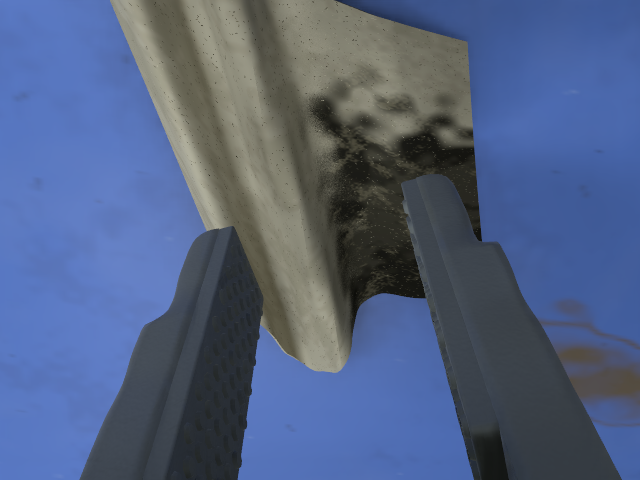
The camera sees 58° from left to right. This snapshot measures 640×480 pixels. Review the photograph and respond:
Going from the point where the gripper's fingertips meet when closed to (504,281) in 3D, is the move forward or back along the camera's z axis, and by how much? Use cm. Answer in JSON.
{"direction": "back", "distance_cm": 5.8}

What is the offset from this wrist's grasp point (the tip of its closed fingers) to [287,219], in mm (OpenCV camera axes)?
(-11, 0, 12)

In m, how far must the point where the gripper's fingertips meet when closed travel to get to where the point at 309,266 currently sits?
0.021

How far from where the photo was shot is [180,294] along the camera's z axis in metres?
0.113

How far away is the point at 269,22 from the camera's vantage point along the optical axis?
140mm

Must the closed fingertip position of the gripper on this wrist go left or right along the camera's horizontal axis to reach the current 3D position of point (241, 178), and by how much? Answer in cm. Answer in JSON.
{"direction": "left", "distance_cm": 2.4}

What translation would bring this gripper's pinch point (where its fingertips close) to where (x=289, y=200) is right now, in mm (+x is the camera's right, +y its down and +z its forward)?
(-10, -5, 7)

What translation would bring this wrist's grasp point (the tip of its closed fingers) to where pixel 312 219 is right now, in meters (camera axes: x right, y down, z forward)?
(-0.004, 0.000, 0.013)

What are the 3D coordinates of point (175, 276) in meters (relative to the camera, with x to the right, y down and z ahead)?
(-0.046, 0.012, 0.183)

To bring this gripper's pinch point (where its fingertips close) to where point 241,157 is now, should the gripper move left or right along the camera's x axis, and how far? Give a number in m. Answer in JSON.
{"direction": "left", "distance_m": 0.024}

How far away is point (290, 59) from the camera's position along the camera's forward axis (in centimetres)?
14.7

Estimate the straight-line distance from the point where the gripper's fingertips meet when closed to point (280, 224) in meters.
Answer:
0.022

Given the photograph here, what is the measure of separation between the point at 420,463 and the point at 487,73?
0.498ft

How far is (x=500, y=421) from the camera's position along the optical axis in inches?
2.62

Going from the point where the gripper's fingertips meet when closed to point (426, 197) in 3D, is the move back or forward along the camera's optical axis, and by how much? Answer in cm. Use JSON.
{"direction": "back", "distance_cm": 2.9}

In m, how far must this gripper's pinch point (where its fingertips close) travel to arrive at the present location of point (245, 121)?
0.033

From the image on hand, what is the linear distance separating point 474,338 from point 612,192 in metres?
0.112

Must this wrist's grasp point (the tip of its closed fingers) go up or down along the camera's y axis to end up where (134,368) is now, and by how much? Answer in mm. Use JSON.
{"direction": "down", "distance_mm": 26}

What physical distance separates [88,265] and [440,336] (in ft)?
0.433

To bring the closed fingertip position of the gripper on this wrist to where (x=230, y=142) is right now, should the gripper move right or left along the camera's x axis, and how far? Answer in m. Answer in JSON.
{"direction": "left", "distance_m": 0.026}
